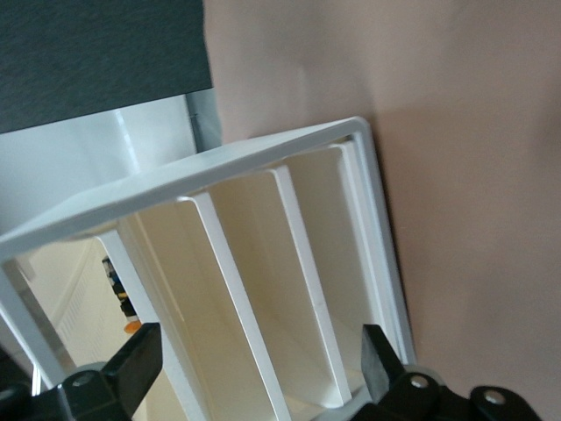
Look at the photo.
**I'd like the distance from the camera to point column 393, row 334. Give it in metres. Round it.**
0.35 m

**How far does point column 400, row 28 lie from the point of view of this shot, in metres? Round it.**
0.24 m

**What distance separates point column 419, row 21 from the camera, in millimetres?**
221 mm

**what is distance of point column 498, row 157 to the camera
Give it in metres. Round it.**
0.20 m

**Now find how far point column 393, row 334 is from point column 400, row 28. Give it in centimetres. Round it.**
28 cm

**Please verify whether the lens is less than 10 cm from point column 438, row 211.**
no

